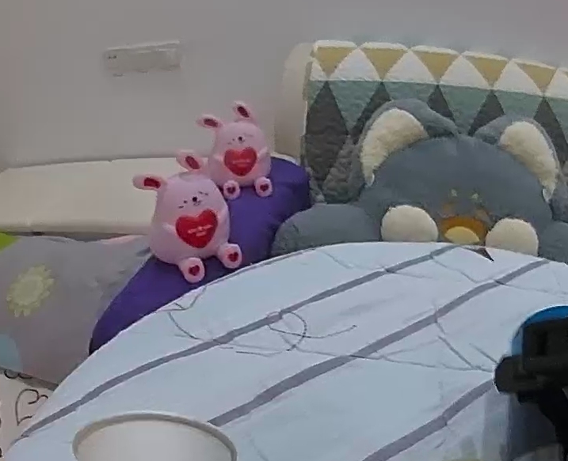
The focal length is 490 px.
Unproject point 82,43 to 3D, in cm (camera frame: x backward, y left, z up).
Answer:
(-126.7, 56.9, 56.9)

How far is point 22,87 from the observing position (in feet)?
4.555

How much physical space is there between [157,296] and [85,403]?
34.4 centimetres

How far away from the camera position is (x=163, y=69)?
125.2 centimetres

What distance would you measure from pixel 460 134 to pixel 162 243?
1.795ft

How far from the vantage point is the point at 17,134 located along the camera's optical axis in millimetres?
1482

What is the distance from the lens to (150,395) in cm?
27.2

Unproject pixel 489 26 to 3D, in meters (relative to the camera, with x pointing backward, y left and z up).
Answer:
(-0.974, -0.449, 0.485)

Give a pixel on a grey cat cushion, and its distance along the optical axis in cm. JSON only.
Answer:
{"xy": [453, 199], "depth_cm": 80.5}

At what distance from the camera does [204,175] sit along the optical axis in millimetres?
655

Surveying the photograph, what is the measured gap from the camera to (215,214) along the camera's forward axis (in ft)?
2.150

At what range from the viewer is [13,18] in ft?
4.173

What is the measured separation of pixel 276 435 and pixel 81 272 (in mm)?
783

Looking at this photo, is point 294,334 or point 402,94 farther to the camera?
point 402,94

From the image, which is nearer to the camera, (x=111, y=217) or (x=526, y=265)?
(x=526, y=265)

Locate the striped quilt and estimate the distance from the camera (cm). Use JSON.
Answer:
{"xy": [342, 373], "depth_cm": 28.2}

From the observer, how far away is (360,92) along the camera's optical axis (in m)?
0.960

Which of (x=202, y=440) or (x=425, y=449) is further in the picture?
(x=425, y=449)

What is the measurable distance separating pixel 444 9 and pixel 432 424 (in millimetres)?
1006
